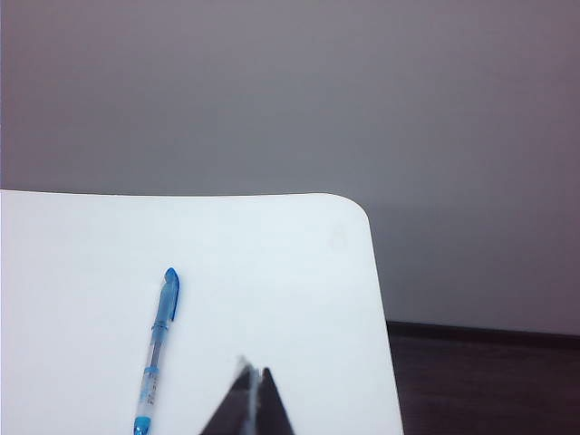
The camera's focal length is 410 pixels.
pen (x, y): column 156, row 352
the cap range from camera: 14.3 inches
straight-line distance point column 286, row 327 to point column 513, row 227: 29.6 inches
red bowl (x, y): No red bowl visible
